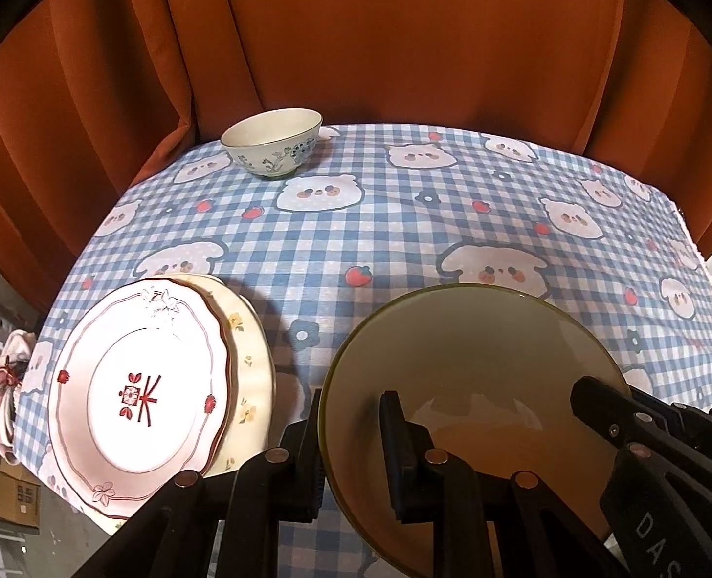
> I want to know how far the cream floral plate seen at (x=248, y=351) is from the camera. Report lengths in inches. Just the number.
6.8
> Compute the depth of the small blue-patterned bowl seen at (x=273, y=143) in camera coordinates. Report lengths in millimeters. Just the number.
288
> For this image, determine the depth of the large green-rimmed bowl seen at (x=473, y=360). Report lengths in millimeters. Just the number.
136
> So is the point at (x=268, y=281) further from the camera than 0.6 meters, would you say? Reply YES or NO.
NO.
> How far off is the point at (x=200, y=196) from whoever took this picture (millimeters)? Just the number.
360
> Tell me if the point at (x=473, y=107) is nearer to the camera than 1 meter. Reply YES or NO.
YES.
